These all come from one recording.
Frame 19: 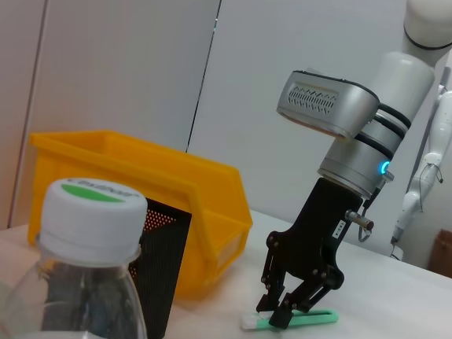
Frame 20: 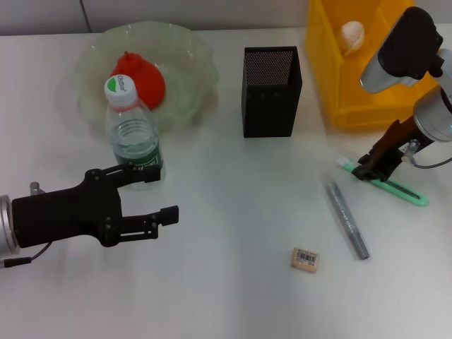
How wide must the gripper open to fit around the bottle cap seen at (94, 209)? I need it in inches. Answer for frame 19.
1.2

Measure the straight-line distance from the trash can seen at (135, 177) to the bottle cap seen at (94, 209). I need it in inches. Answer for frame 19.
12.6

